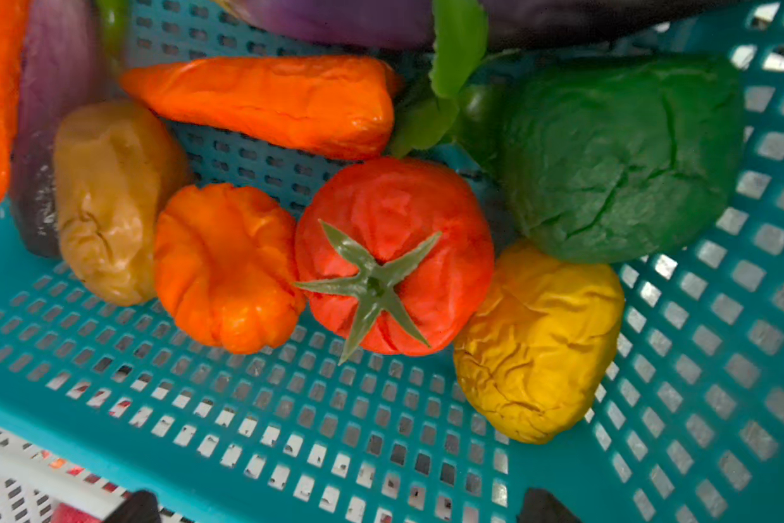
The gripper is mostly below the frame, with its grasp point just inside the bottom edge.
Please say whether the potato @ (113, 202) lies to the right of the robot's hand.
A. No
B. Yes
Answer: A.
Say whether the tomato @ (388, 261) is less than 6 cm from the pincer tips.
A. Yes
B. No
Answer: B.
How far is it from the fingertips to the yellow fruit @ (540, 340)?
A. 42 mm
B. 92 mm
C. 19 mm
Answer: B.
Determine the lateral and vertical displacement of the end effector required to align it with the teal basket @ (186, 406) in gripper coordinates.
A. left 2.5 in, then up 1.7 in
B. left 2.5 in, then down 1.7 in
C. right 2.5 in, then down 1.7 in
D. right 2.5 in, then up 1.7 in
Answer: B.
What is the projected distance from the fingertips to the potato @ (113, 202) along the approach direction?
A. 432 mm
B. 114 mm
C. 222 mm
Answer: B.
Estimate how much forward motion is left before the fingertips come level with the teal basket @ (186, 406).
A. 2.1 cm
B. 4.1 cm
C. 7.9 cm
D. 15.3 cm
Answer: C.
